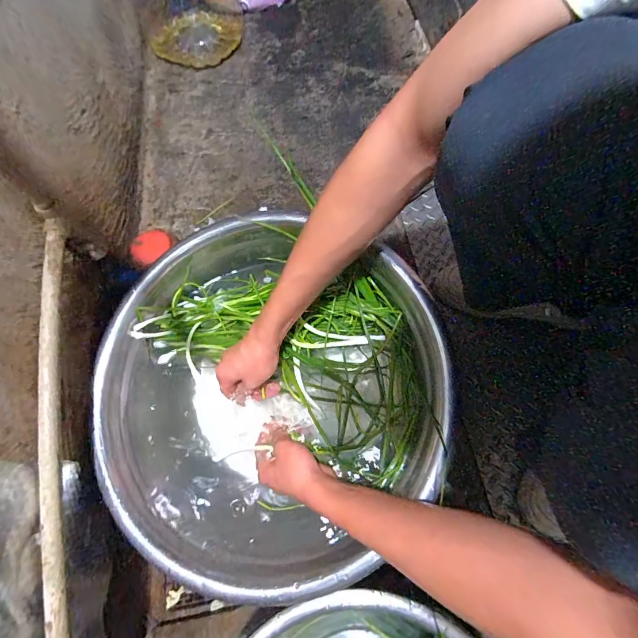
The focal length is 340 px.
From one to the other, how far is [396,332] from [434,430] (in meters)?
0.141

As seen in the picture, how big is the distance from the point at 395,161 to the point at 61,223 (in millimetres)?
423

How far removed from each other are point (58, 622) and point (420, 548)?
0.358m

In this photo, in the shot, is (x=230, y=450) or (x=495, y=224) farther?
(x=230, y=450)

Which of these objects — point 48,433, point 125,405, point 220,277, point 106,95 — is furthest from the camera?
point 106,95

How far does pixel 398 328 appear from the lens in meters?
0.486

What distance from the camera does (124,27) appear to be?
817mm

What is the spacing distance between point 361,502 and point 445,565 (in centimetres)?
10.1

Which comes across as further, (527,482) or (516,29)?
(527,482)

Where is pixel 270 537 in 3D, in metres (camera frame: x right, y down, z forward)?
(-0.061, 0.277, 0.436)

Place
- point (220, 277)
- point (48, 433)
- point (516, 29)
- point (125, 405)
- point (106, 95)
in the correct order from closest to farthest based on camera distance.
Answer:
point (516, 29) → point (48, 433) → point (125, 405) → point (220, 277) → point (106, 95)

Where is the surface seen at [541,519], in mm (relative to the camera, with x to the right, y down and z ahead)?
(180, 162, 277)

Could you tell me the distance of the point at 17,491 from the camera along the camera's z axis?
34.2cm

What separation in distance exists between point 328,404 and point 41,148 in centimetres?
53.1

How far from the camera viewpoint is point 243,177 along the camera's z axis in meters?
0.741

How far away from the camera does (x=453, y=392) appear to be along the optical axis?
1.337 ft

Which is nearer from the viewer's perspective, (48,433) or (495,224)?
(495,224)

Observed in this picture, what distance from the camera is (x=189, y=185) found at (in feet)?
2.434

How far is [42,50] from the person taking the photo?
0.481 m

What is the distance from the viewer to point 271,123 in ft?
2.628

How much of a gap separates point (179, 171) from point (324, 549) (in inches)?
29.80

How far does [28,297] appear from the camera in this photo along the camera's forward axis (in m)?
0.394

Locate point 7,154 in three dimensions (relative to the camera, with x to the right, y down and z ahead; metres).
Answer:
(-0.366, -0.193, 0.406)
